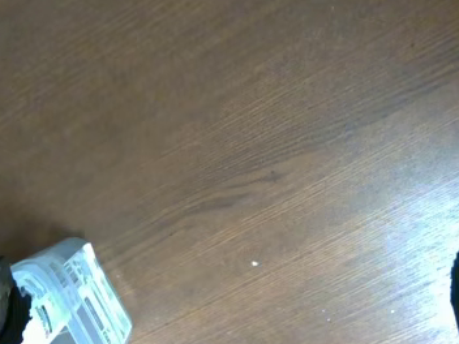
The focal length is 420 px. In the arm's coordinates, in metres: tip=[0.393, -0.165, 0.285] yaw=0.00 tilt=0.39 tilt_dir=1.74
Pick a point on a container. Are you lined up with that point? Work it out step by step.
Container: at (80, 326)
Going straight down, the gripper lands at: (240, 147)
Offset right in the image ≈ -0.118 m
Offset up in the image ≈ -0.128 m
Image right, in the arm's axes = (cos(yaw), sin(yaw)) = (cos(0.00), sin(0.00)) = (1.000, 0.000)
Image up, in the arm's axes = (-sin(yaw), cos(yaw)) = (0.000, 1.000)
Move = offset right × image right + offset up × image up = -0.118 × (1.000, 0.000) + (-0.128) × (0.000, 1.000) = (-0.118, -0.128) m
Target = tip + move = (0.393, -0.165) + (-0.118, -0.128) = (0.275, -0.293) m
Distance to move = √((-0.118)² + (-0.128)²) = 0.174 m
Lined up (within 0.02 m)? 0.174 ≥ 0.02, so no
